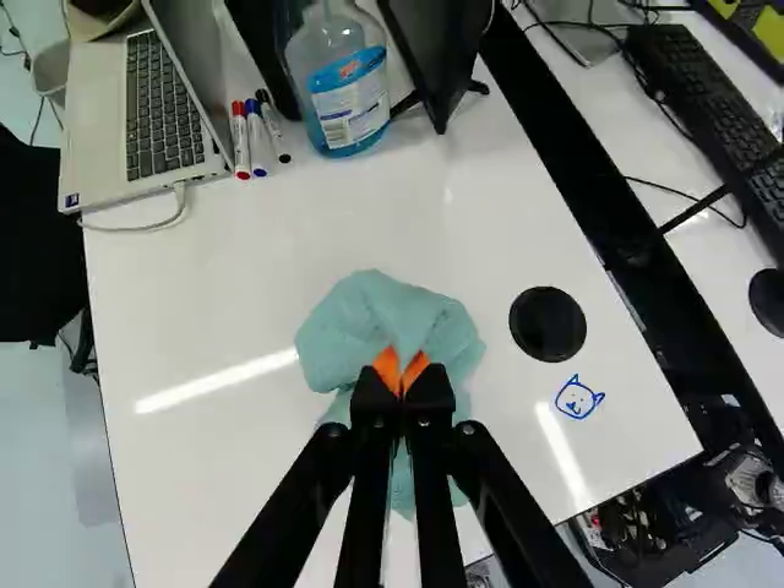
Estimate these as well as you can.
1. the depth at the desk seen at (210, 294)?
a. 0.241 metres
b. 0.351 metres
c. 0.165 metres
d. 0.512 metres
b
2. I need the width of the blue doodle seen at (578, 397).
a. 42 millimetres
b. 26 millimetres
a
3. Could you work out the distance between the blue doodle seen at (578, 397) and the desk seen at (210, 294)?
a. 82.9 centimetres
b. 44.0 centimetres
b
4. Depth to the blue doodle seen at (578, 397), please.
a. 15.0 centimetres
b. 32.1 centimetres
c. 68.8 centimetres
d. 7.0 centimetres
b
